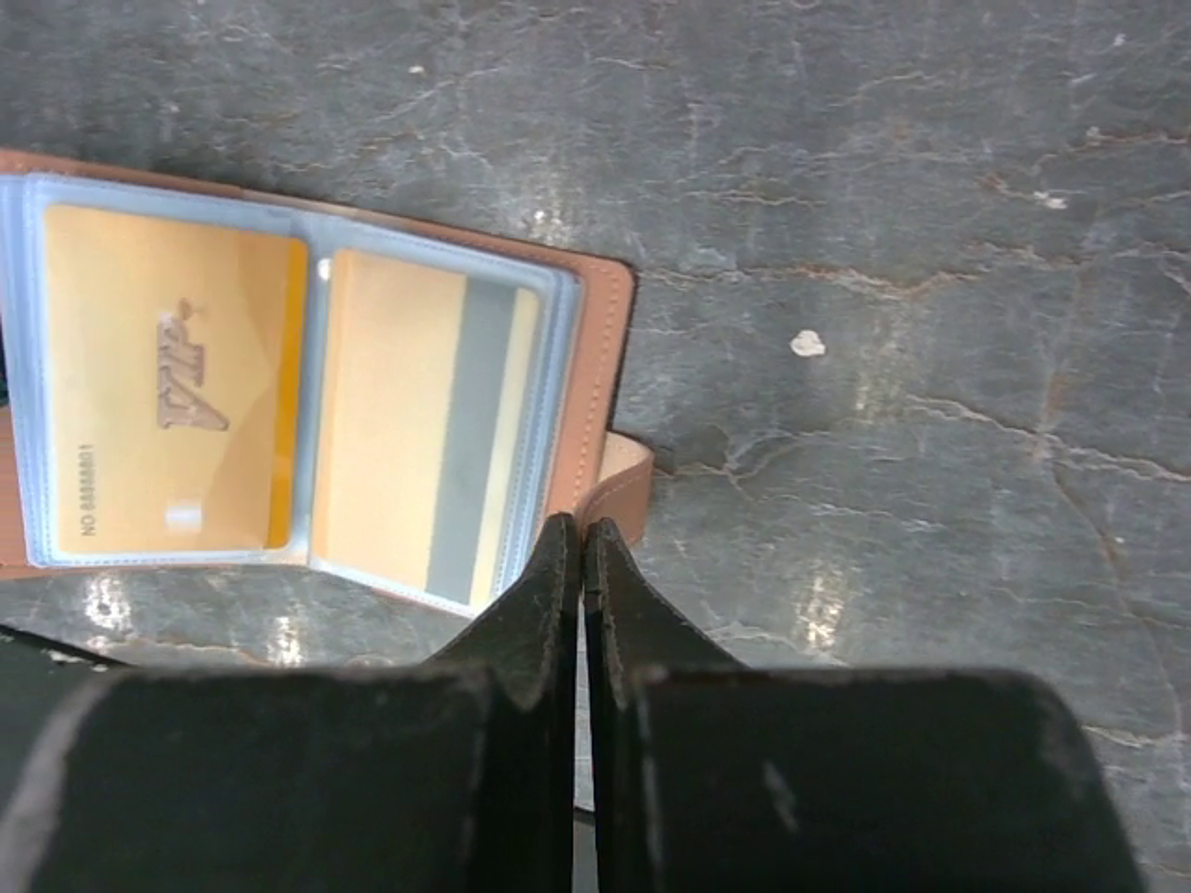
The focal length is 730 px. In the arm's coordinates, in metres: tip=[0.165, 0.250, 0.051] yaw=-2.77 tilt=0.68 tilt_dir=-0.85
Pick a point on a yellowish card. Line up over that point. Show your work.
Yellowish card: pixel (175, 317)
Where the gripper would land: (621, 484)
Offset right in the image: about -0.103 m
Offset up in the image: about 0.042 m
Image right, in the arm's axes = (cos(yaw), sin(yaw)) = (cos(-2.77), sin(-2.77)) = (-0.932, -0.363)
Image up, in the arm's axes = (-sin(yaw), cos(yaw)) = (0.363, -0.932)
Move = offset right * image right + offset up * image up = -0.103 * (-0.932, -0.363) + 0.042 * (0.363, -0.932) = (0.111, -0.002) m
Target = tip + move = (0.165, 0.250) + (0.111, -0.002) = (0.276, 0.248) m
Length of the move = sqrt(0.111^2 + (-0.002)^2) = 0.111 m
Lined up before the move (within 0.02 m)? 0.111 >= 0.02, so no
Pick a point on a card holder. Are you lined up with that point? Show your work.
Card holder: pixel (250, 380)
Where the gripper would land: (621, 484)
Offset right in the image: about -0.093 m
Offset up in the image: about 0.026 m
Image right, in the arm's axes = (cos(yaw), sin(yaw)) = (cos(-2.77), sin(-2.77)) = (-0.932, -0.363)
Image up, in the arm's axes = (-sin(yaw), cos(yaw)) = (0.363, -0.932)
Move = offset right * image right + offset up * image up = -0.093 * (-0.932, -0.363) + 0.026 * (0.363, -0.932) = (0.096, 0.010) m
Target = tip + move = (0.165, 0.250) + (0.096, 0.010) = (0.261, 0.260) m
Length of the move = sqrt(0.096^2 + 0.010^2) = 0.097 m
Lined up (within 0.02 m)? 0.097 >= 0.02, so no
